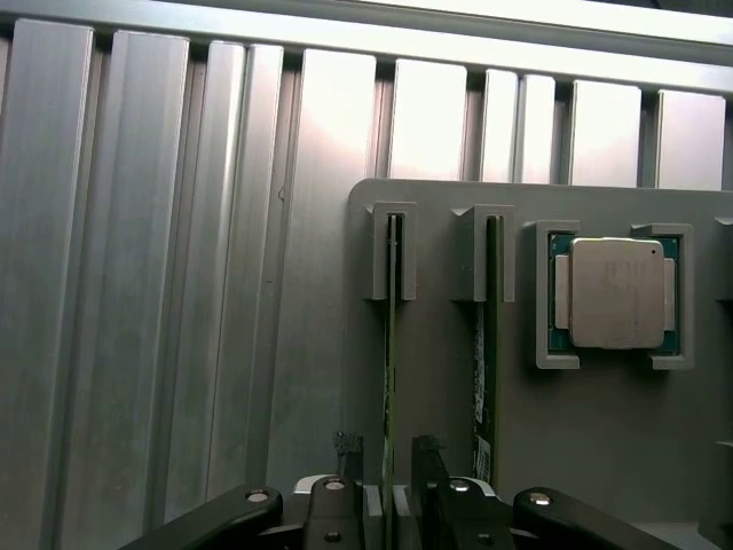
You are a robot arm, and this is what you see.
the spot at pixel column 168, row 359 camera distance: 18.4 centimetres
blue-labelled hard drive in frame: false
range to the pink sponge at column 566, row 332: not in frame
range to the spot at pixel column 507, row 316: 18.3 centimetres
